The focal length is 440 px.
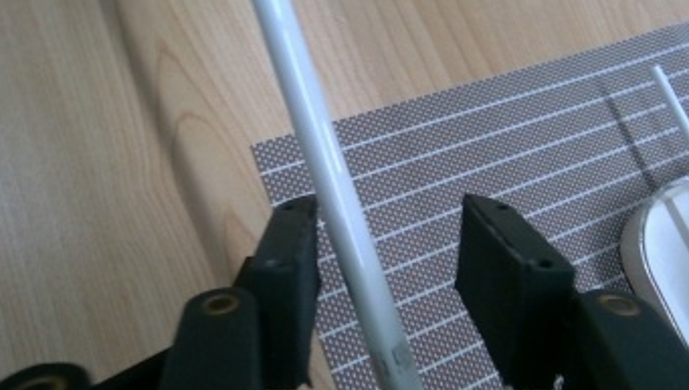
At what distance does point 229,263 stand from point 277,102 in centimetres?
6.6

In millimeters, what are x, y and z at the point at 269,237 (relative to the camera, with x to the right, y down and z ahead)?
(-14, 8, 83)

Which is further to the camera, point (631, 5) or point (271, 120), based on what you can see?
point (631, 5)

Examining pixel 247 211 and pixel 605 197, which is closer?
pixel 247 211

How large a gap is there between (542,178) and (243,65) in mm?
135

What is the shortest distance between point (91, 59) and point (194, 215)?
7.2 centimetres

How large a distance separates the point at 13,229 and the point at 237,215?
73mm

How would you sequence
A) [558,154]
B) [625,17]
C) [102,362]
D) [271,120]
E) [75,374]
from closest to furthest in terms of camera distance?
[75,374] < [102,362] < [271,120] < [558,154] < [625,17]

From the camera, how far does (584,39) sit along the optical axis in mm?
214

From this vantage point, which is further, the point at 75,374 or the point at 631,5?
the point at 631,5

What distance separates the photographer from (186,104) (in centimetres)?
17.0

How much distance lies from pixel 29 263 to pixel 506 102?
0.640 ft

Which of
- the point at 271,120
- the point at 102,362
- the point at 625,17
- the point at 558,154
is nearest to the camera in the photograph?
the point at 102,362

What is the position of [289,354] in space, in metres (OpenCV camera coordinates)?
(-0.009, 0.027, 0.075)

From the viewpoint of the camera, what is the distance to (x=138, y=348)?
145 mm

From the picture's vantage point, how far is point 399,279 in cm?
16.7

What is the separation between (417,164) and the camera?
18.1 centimetres

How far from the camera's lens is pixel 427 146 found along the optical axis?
7.22 inches

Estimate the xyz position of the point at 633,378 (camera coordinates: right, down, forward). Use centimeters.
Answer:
(3.5, 2.2, 5.2)

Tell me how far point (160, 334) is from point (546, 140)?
17.5 cm

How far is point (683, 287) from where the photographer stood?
18.6 centimetres

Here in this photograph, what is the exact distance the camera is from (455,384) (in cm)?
16.1

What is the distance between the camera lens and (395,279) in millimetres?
167
